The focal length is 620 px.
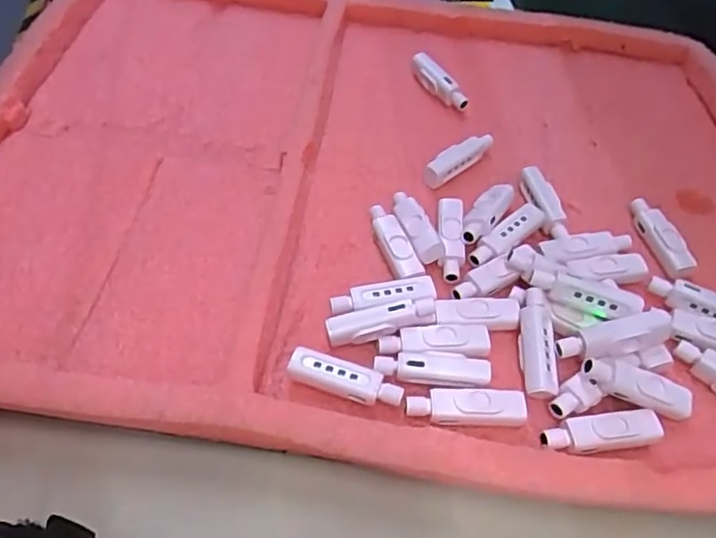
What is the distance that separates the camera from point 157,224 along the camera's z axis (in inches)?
14.12

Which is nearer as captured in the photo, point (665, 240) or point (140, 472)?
point (140, 472)

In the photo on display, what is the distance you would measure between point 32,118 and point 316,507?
30.3cm

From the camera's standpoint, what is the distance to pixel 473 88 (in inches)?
17.84

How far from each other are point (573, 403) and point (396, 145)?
19.9 centimetres

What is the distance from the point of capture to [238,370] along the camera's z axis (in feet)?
0.963

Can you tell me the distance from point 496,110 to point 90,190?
28.0cm

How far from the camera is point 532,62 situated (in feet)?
1.606

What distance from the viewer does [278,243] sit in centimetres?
33.5

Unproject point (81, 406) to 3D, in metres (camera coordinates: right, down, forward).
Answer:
(-0.122, 0.060, 0.272)

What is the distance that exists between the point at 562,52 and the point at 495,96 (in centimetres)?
9.2

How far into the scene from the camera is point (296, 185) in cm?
36.8

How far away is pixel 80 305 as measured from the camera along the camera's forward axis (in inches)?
12.66

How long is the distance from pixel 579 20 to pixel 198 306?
392 millimetres

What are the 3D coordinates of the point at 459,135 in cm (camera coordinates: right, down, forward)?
(6.9, -9.0, 41.6)

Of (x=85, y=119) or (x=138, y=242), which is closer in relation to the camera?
(x=138, y=242)

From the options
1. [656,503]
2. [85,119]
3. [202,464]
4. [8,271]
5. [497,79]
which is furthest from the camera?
[497,79]

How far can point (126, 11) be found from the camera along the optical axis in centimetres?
48.6

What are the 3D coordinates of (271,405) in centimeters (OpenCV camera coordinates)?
(-4.0, 6.2, 28.2)

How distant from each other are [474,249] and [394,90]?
0.150 metres

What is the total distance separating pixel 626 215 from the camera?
391mm

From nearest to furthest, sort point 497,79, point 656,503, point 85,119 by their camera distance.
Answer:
point 656,503 < point 85,119 < point 497,79

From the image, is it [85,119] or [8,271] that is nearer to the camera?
[8,271]
